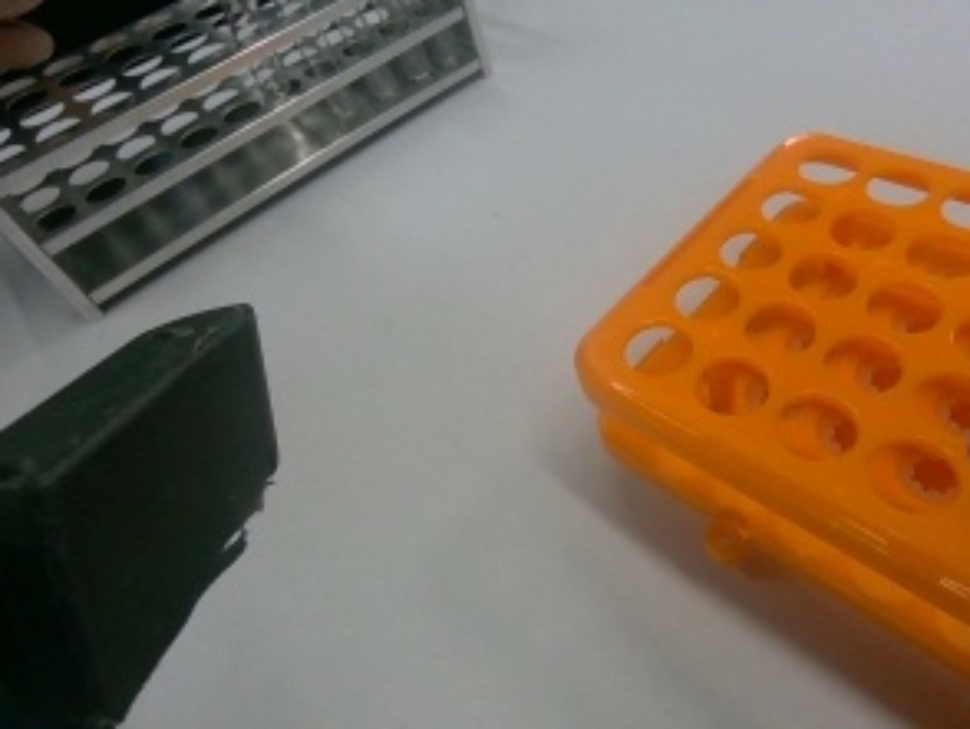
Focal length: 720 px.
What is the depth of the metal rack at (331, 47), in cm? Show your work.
Actual span ≈ 11.0 cm
Opposite edges: (171, 6), (283, 185)
Span in the image = √((283 - 171)² + (185 - 6)²) = 211 px
Distance from the camera = focal length · actual span / span in the image = 720 · 11.0 / 211 = 37.5 cm
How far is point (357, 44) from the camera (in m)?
0.361
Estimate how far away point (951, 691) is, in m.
0.167
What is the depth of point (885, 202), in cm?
21.0
